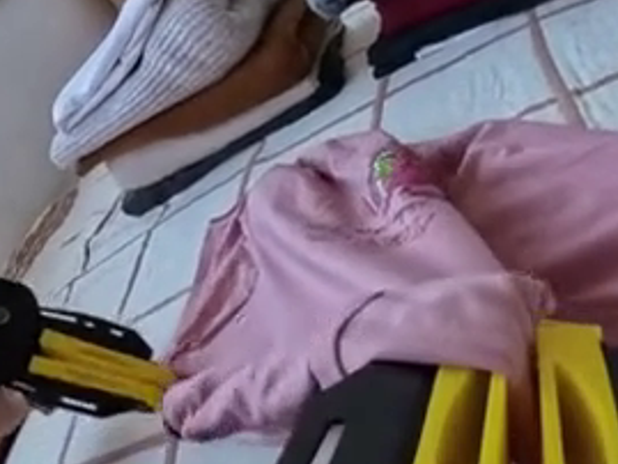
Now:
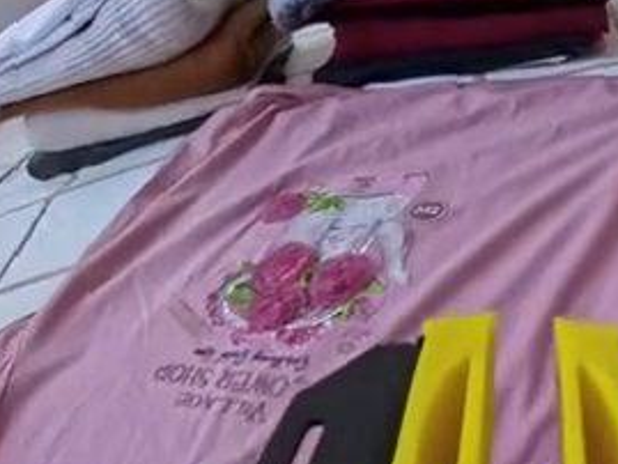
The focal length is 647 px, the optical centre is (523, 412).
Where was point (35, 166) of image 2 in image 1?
[129, 205]
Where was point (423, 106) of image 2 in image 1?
[480, 58]
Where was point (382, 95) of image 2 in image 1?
[438, 56]
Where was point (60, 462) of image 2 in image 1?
out of view
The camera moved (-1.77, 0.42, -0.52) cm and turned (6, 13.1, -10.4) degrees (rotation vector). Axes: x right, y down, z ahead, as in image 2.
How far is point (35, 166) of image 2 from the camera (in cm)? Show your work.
Same point in image 1: (129, 205)
Lens distortion: too large to triangulate
Depth ~ 69.5 cm
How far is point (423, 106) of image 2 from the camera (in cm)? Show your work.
Same point in image 1: (480, 58)
Lens distortion: too large to triangulate
Depth ~ 59.9 cm
